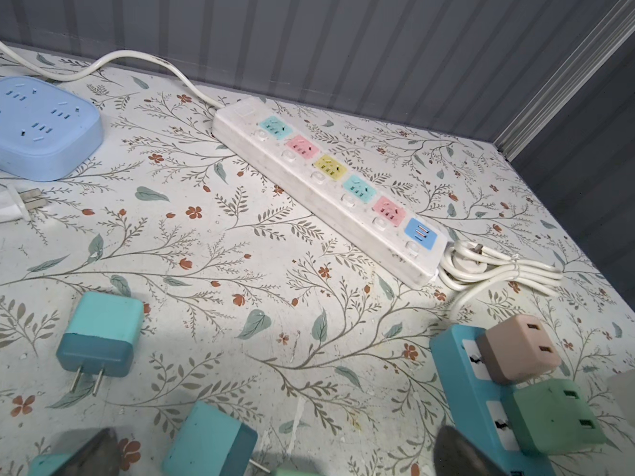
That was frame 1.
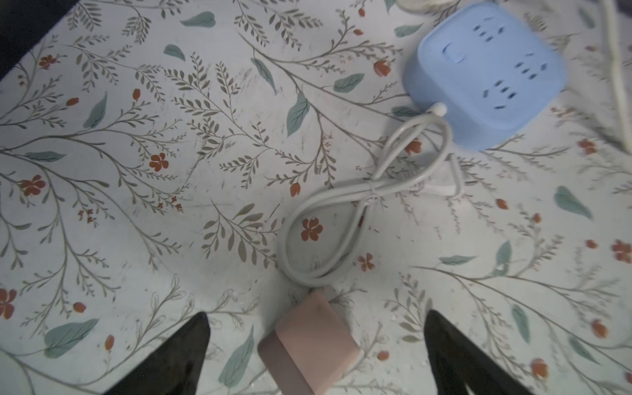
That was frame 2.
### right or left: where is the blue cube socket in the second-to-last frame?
left

